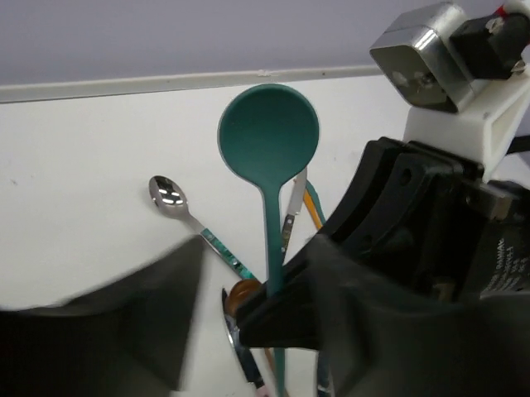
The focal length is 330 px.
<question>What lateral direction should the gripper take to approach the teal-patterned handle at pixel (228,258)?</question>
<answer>left</answer>
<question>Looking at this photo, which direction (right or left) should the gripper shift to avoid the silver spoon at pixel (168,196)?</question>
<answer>right</answer>
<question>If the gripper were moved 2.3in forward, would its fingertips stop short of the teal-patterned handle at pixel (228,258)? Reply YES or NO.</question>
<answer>YES</answer>
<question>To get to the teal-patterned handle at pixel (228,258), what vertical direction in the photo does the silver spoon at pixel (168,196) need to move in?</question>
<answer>down</answer>
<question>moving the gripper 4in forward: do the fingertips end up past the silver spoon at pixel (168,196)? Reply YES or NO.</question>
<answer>NO</answer>
